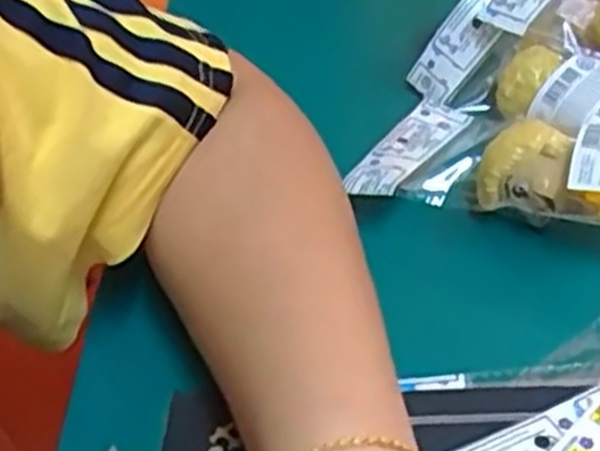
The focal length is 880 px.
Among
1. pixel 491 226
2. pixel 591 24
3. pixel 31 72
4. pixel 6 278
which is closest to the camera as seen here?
pixel 31 72

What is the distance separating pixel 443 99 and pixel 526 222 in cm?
11.1

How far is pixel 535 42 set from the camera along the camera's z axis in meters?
0.447

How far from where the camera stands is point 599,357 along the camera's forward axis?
34.6 centimetres

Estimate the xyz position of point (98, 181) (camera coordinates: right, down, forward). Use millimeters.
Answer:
(-68, -15, 309)

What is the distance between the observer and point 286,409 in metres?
0.254

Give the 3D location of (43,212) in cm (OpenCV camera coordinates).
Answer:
(-8.3, -0.5, 30.0)

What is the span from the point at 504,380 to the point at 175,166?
15.2 cm

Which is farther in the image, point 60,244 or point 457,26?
point 457,26

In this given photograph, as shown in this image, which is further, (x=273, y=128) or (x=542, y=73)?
(x=542, y=73)

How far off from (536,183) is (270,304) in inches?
6.12

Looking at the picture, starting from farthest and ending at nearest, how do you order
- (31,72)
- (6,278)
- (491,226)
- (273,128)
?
(491,226)
(273,128)
(6,278)
(31,72)

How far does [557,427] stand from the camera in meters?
0.322

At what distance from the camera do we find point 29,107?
28.7 centimetres

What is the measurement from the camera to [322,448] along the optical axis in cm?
24.2

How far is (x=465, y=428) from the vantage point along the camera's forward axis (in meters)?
0.326

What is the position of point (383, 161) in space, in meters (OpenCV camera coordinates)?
(0.040, -0.031, 0.420)

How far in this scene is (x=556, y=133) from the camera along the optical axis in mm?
394

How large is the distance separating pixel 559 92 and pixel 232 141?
179mm

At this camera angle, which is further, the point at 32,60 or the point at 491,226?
the point at 491,226

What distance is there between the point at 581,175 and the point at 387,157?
0.096 m

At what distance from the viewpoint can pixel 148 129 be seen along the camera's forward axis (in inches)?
12.56
